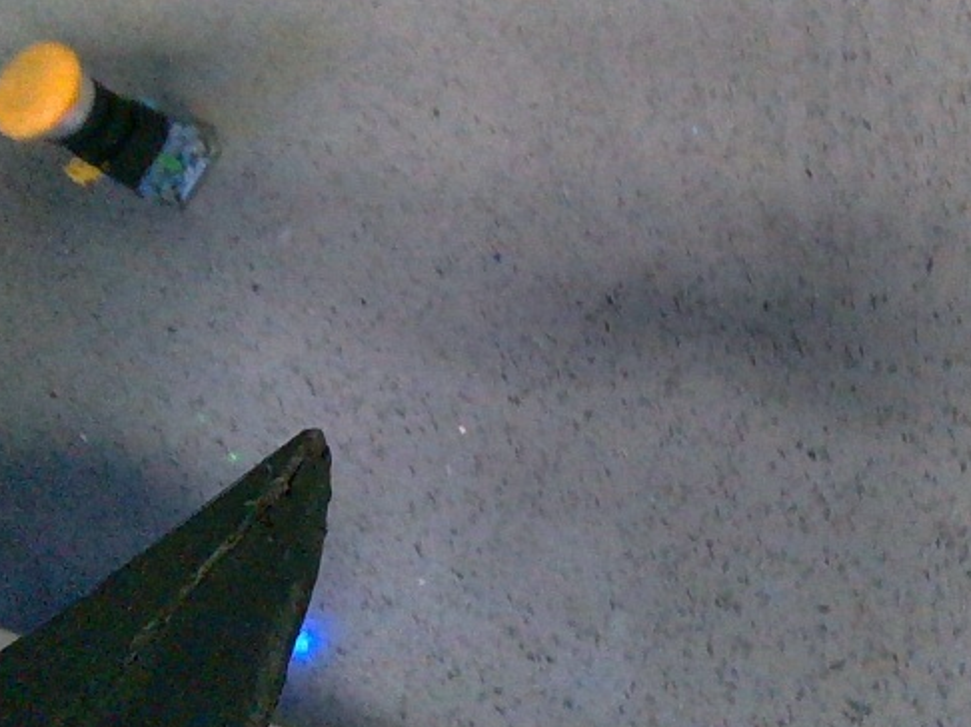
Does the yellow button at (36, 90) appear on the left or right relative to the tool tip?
Left
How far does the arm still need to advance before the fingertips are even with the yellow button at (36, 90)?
20.5 centimeters
